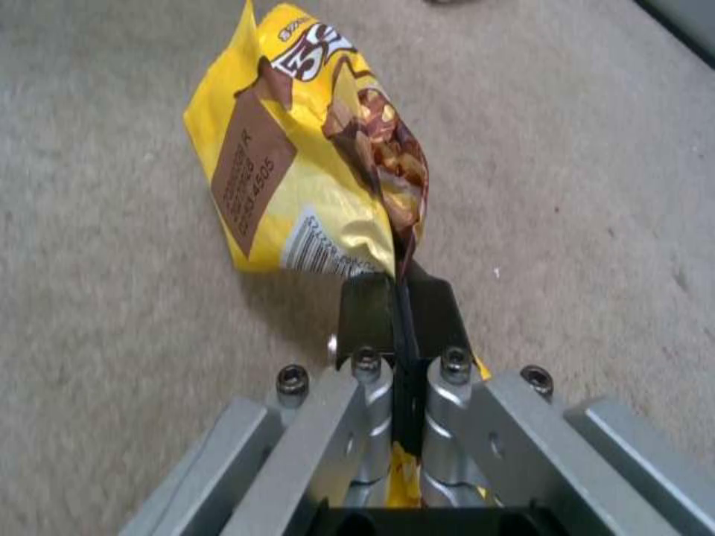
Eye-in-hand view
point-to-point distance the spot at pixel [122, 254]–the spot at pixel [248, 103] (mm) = 64
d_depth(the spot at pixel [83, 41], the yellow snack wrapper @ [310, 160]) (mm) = 42
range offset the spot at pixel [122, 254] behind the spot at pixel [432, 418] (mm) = 41
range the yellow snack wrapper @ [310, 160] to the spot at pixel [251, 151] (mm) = 23
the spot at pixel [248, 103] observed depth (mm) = 129
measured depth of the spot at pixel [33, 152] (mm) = 136
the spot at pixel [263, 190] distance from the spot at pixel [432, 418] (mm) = 79
